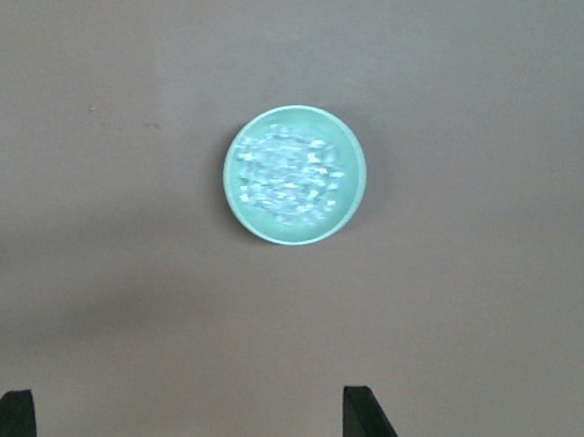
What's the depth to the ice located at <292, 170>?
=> 52.6 cm
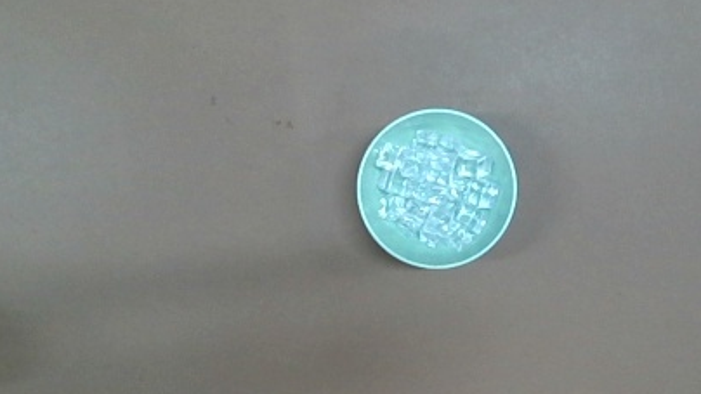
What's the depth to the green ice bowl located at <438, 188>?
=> 59.0 cm
